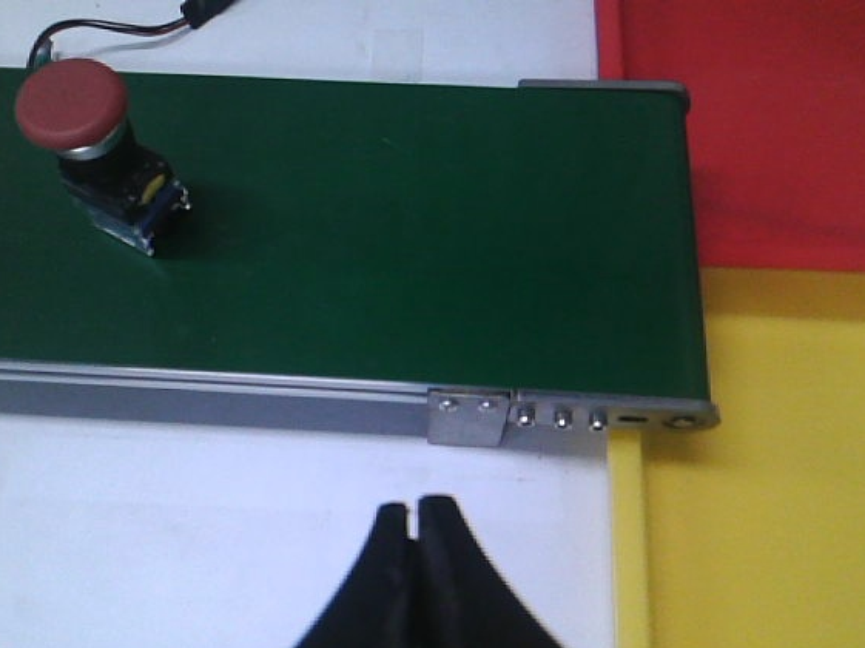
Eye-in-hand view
### Relative move from jaws to the red button, in inches?
5 in to the left, 2 in up, 7 in forward

